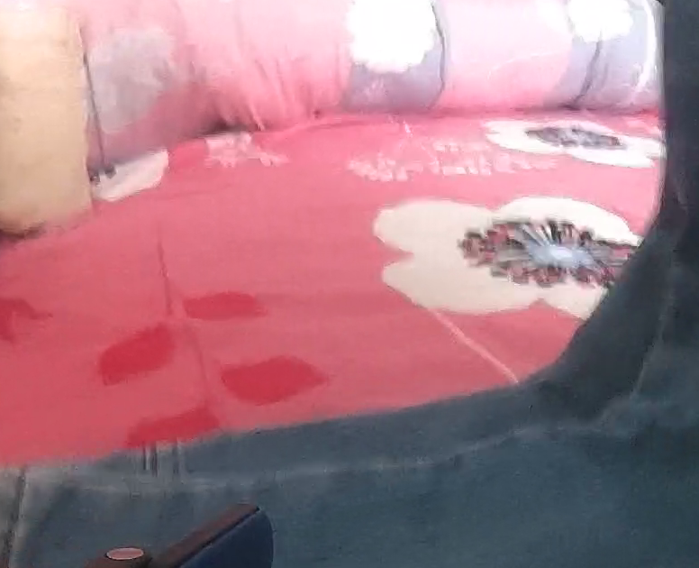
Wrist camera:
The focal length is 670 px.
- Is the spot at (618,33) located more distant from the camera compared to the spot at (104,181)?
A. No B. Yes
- B. Yes
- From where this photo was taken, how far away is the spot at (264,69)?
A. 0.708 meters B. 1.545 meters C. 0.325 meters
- A. 0.708 meters
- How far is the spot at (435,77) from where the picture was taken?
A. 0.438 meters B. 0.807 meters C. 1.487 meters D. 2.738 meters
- B. 0.807 meters
